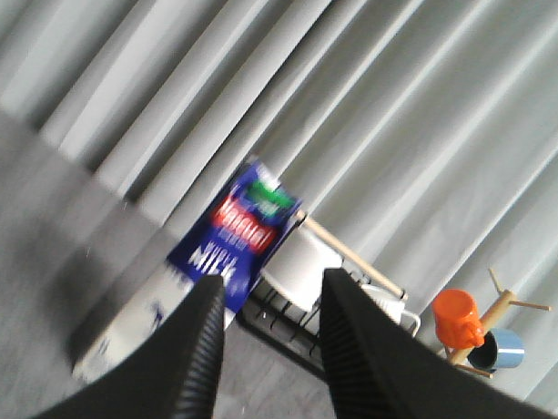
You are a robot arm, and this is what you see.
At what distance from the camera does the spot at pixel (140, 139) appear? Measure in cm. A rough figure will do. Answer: 74 centimetres
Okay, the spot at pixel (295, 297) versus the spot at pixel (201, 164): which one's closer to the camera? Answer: The spot at pixel (295, 297)
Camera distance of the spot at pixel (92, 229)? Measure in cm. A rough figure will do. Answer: 57 centimetres
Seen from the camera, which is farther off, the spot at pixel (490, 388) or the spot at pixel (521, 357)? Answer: The spot at pixel (521, 357)
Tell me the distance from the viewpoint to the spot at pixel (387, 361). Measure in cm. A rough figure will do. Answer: 7 centimetres
